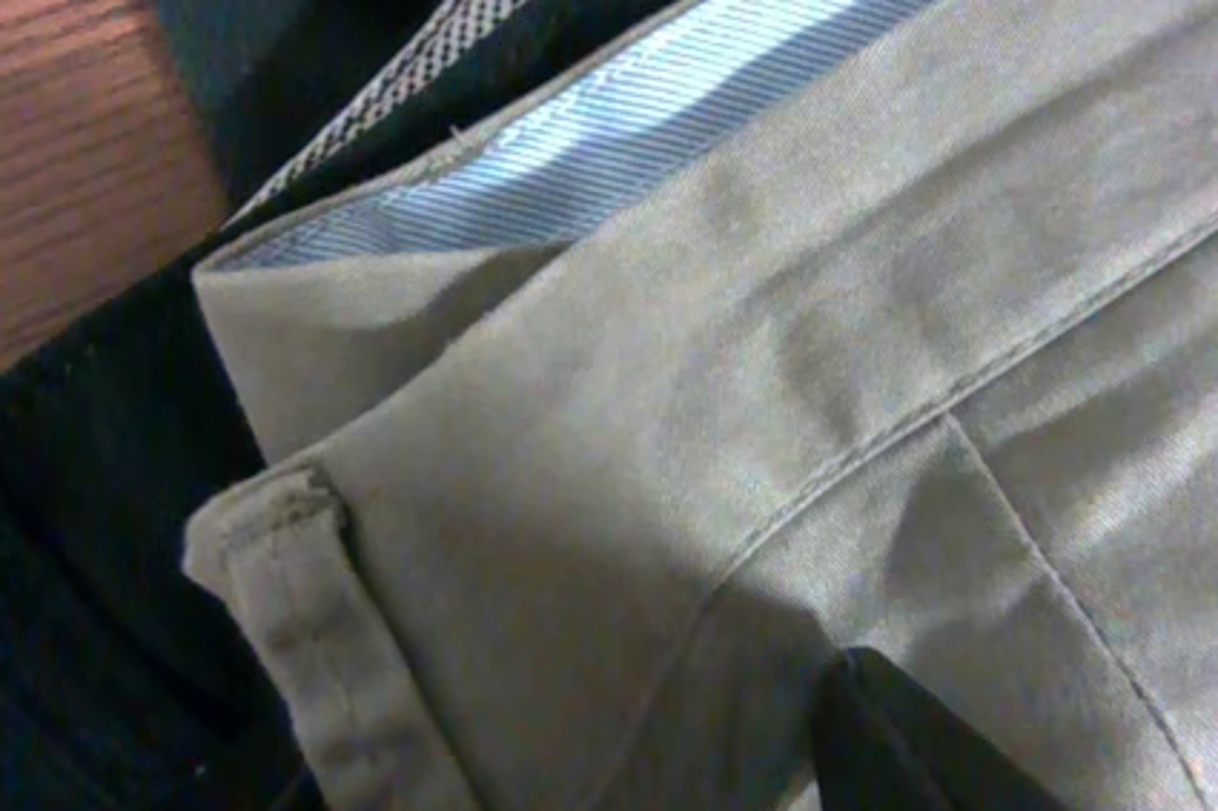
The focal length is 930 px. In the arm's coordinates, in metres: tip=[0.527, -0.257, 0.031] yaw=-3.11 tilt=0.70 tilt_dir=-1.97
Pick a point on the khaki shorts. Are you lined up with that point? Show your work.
Khaki shorts: pixel (1076, 330)
Spot straight below the gripper: (605, 693)
Gap right in the picture: about 0.053 m
Gap up in the picture: about 0.039 m
Picture right, in the arm's axes = (cos(yaw), sin(yaw)) = (cos(-3.11), sin(-3.11)) = (-1.000, -0.032)
Picture up, in the arm's axes = (-sin(yaw), cos(yaw)) = (0.032, -1.000)
Move = gap right * picture right + gap up * picture up = 0.053 * (-1.000, -0.032) + 0.039 * (0.032, -1.000) = (-0.052, -0.041) m
Target = tip + move = (0.527, -0.257) + (-0.052, -0.041) = (0.475, -0.298) m
Distance to move = sqrt((-0.052)^2 + (-0.041)^2) = 0.066 m
Lined up (within 0.02 m)? 0.066 >= 0.02, so no
